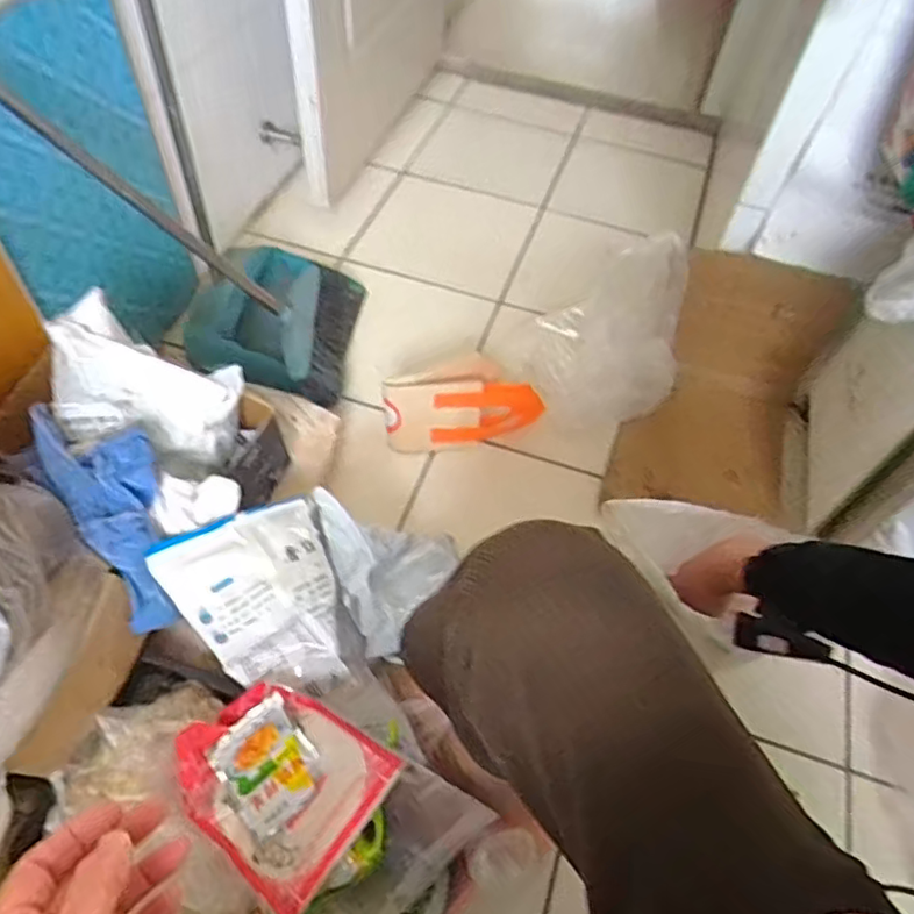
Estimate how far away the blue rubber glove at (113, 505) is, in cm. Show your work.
Edge pixels: (31, 409), (171, 624)
True size ~ 27.5 cm
Size in the image = sqrt((171 - 31)**2 + (624 - 409)**2) = 257 px
Focal length ~ 690 px
Depth = focal length * true size / size in the image = 690 * 27.5 / 257 = 73.8 cm
